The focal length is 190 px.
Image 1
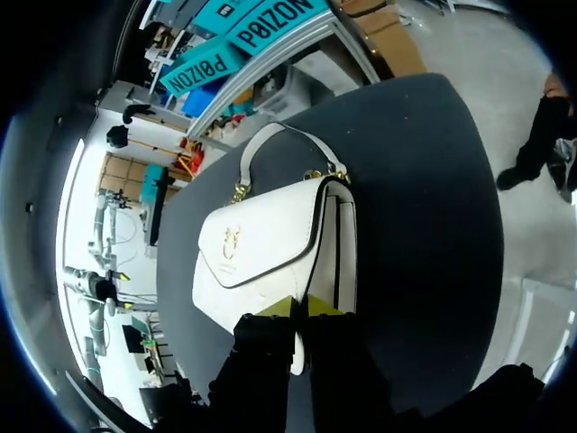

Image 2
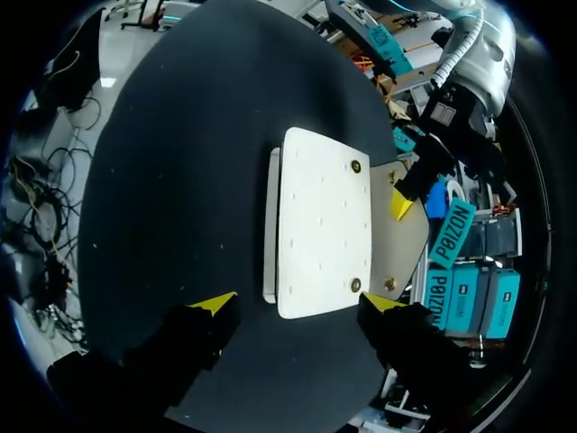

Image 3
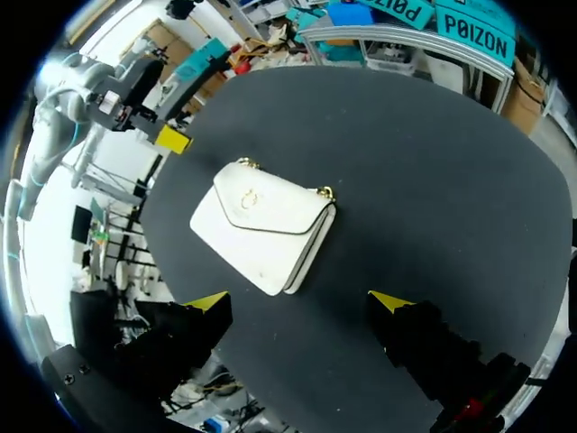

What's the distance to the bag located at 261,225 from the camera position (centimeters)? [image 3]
Approximately 23.1 cm.
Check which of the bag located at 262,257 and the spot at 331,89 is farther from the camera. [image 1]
The spot at 331,89 is further away.
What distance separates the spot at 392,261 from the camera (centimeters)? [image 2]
Close to 22.9 cm.
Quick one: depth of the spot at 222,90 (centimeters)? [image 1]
Somewhere near 61.9 cm.
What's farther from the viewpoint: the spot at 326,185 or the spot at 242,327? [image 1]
The farther one is the spot at 326,185.
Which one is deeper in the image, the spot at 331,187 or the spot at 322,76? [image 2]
I'd go with the spot at 322,76.
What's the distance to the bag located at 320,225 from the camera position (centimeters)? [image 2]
The depth is 19.5 cm.
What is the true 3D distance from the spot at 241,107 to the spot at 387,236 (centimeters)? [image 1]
They're about 217.7 cm apart.
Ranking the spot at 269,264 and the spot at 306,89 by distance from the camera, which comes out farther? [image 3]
The more distant is the spot at 306,89.
